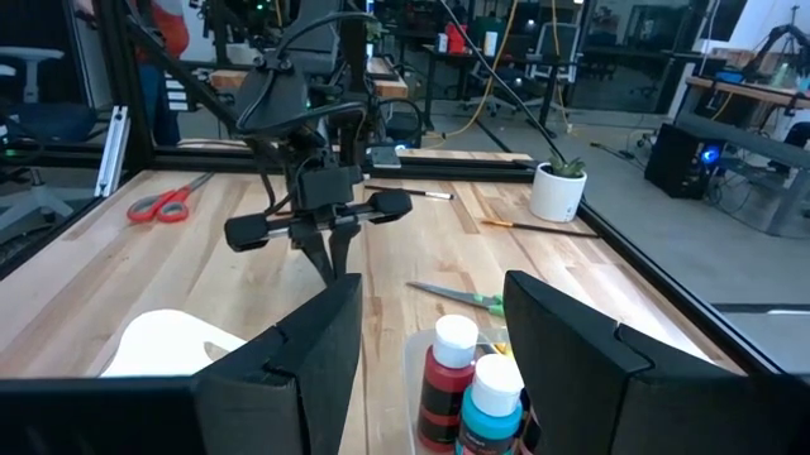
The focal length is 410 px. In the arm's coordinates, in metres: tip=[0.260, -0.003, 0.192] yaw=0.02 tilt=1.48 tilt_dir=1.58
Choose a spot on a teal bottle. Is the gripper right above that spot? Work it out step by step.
Teal bottle: at (487, 405)
Going straight down, the gripper lands: below the picture
Error right in the picture ≈ 0.041 m
Error up in the picture ≈ 0.071 m
Picture right, in the arm's axes = (cos(yaw), sin(yaw)) = (cos(0.02), sin(0.02)) = (1.000, 0.020)
Picture up, in the arm's axes = (-sin(yaw), cos(yaw)) = (-0.020, 1.000)
Move = error right * picture right + error up * picture up = 0.041 * (1.000, 0.020) + 0.071 * (-0.020, 1.000) = (0.040, 0.072) m
New position = tip + move = (0.260, -0.003) + (0.040, 0.072) = (0.300, 0.069) m
Distance to move = sqrt(0.040^2 + 0.072^2) = 0.082 m
Lined up (within 0.02 m)? 0.082 >= 0.02, so no
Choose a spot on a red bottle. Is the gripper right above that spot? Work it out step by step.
Red bottle: at (442, 378)
Going straight down, the gripper lands: below the picture
Error right in the picture ≈ 0.018 m
Error up in the picture ≈ 0.094 m
Picture right, in the arm's axes = (cos(yaw), sin(yaw)) = (cos(0.02), sin(0.02)) = (1.000, 0.020)
Picture up, in the arm's axes = (-sin(yaw), cos(yaw)) = (-0.020, 1.000)
Move = error right * picture right + error up * picture up = 0.018 * (1.000, 0.020) + 0.094 * (-0.020, 1.000) = (0.016, 0.094) m
New position = tip + move = (0.260, -0.003) + (0.016, 0.094) = (0.276, 0.091) m
Distance to move = sqrt(0.016^2 + 0.094^2) = 0.095 m
Lined up (within 0.02 m)? 0.095 >= 0.02, so no
